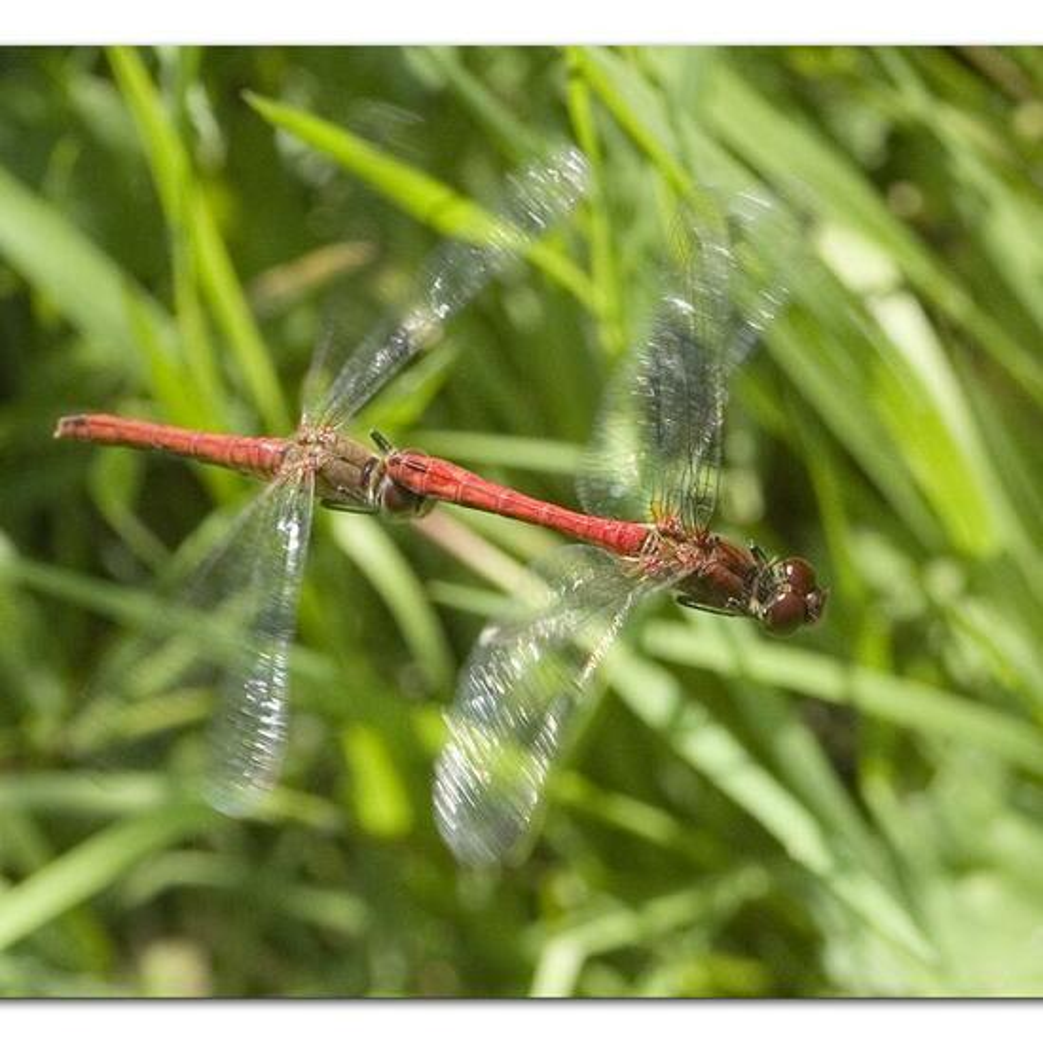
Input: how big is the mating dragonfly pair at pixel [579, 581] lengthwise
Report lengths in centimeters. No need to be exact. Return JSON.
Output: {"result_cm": 6}
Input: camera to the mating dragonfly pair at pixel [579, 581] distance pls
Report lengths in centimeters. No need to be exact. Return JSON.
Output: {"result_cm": 21}
